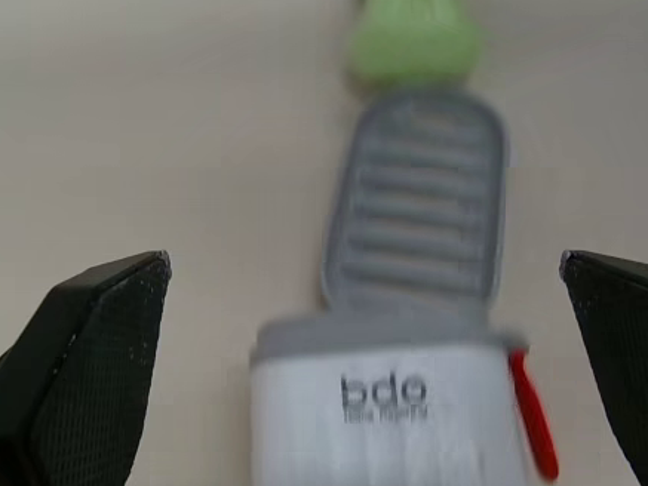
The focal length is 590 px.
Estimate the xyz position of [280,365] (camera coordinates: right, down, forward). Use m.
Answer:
(-0.011, 0.032, 0.155)

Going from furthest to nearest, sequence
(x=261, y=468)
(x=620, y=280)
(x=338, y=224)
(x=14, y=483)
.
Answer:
(x=338, y=224)
(x=261, y=468)
(x=620, y=280)
(x=14, y=483)

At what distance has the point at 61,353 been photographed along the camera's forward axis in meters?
0.065

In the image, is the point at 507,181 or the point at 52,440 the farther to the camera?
the point at 507,181

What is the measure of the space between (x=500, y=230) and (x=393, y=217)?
0.125 feet

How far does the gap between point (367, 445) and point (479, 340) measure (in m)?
0.040

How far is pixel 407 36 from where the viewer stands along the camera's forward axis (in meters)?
0.239

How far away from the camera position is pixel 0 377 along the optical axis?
0.063 m

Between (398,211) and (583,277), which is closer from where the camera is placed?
(583,277)

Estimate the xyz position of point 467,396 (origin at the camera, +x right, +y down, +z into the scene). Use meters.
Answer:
(0.036, 0.038, 0.146)

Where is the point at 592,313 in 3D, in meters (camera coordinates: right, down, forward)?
(0.044, 0.012, 0.096)

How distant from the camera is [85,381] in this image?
0.069 metres

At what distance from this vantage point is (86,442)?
0.226 ft

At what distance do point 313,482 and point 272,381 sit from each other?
0.028 meters

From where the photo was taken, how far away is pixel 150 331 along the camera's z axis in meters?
0.094

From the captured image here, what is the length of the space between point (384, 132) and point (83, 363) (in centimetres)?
18.0

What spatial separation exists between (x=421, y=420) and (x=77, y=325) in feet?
0.321

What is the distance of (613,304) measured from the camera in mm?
89

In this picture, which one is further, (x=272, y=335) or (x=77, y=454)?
(x=272, y=335)

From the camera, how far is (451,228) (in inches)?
8.34

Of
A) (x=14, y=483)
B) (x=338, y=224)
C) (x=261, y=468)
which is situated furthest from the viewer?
(x=338, y=224)

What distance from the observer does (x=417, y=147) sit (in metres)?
0.227
